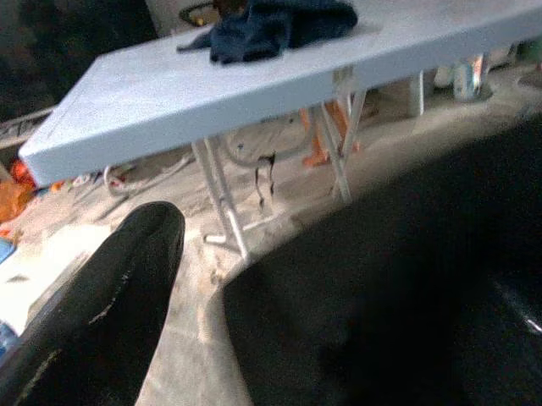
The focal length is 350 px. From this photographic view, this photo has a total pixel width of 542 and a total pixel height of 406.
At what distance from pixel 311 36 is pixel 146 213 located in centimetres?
51.5

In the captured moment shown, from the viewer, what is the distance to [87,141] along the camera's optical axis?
371mm

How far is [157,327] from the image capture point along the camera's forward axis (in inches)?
3.19

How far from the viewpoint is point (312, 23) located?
51.8 centimetres

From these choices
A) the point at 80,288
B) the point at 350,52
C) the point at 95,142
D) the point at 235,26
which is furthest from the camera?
the point at 235,26

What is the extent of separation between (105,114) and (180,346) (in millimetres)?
761

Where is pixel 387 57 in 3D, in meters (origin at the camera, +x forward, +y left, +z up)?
(0.425, -0.140, 0.177)

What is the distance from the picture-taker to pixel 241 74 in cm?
45.1

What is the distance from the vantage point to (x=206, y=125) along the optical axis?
0.40 meters

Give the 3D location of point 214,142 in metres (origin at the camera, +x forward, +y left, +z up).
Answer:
(0.892, 0.154, 0.152)

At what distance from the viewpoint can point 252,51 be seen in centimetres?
48.8

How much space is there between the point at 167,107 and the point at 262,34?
0.660ft

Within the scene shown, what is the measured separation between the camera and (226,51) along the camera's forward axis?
514 millimetres

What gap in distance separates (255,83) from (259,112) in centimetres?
3.5

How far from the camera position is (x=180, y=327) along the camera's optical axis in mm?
1032

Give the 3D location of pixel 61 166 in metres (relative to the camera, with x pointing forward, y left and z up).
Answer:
(0.375, 0.232, 0.038)

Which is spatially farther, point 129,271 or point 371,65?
point 371,65

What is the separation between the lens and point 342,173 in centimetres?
98.0

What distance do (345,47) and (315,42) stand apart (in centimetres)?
7.6

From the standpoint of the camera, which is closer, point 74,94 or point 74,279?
point 74,279

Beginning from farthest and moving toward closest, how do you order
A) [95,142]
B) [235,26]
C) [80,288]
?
[235,26], [95,142], [80,288]

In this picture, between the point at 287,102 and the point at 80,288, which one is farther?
the point at 287,102
